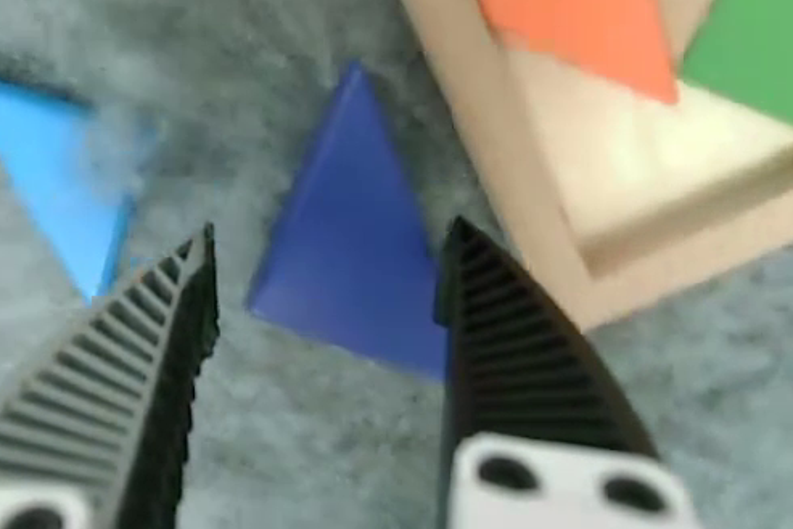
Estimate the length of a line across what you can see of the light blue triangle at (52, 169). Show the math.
Physical span ≈ 1.4 cm
Endpoints: (16, 192), (87, 148)
Span in pixels = √((87 − 16)² + (192 − 148)²) = 84 px
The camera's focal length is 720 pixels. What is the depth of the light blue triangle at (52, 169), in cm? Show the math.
Distance = focal length × physical span ÷ span in pixels = 720 × 1.4 ÷ 84 = 12.0 cm
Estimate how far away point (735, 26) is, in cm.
12.1
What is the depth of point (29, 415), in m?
0.085
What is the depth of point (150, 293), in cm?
10.5
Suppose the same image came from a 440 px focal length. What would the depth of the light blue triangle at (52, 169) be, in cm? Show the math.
Distance = focal length × physical span ÷ span in pixels = 440 × 1.4 ÷ 84 = 7.3 cm
